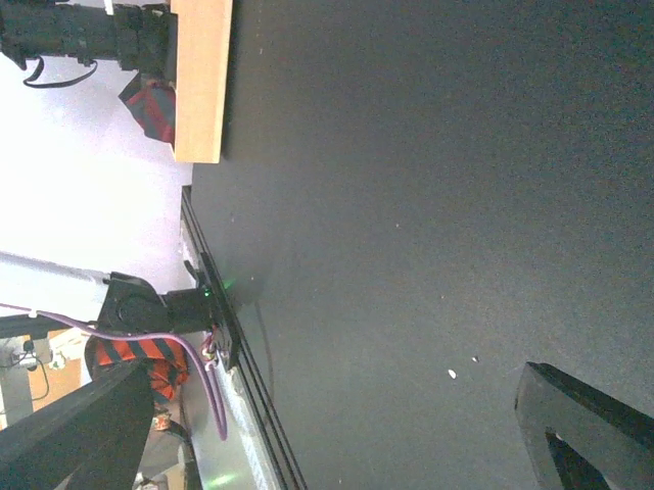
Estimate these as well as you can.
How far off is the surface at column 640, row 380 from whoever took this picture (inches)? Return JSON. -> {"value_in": 5}
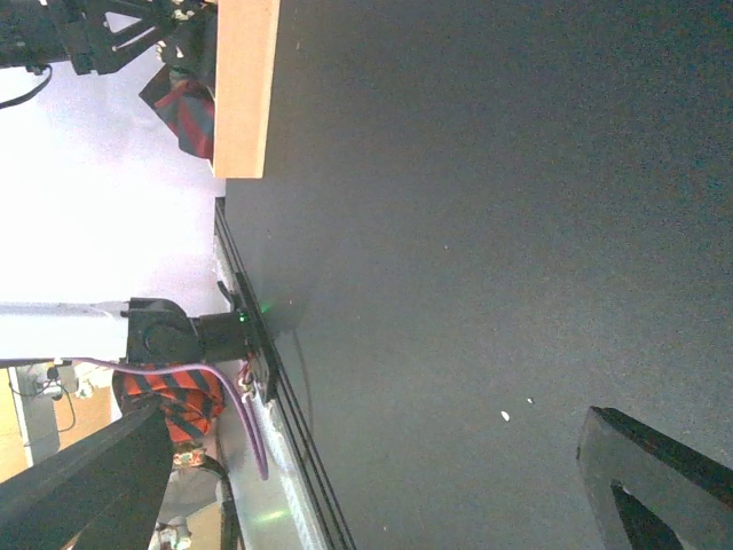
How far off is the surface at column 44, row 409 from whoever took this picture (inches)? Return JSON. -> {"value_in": 40}
